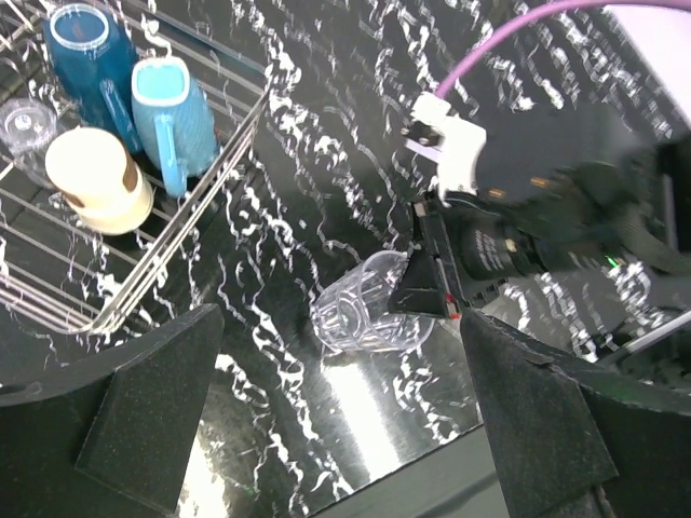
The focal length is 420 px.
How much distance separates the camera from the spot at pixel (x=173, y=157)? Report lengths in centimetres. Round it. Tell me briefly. Roughly 40 centimeters.
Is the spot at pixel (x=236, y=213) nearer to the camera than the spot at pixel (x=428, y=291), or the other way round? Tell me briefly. It looks like the spot at pixel (x=428, y=291) is nearer.
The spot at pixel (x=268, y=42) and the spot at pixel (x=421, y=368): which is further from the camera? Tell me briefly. The spot at pixel (x=268, y=42), it's more distant.
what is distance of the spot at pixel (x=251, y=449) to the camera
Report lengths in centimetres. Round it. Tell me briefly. The spot at pixel (x=251, y=449) sits about 42 centimeters away.
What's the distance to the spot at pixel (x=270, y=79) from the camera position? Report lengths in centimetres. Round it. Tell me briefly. 56 centimeters, roughly.
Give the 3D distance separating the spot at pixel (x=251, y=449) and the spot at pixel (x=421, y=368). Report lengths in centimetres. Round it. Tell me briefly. Around 20 centimeters, point to point.
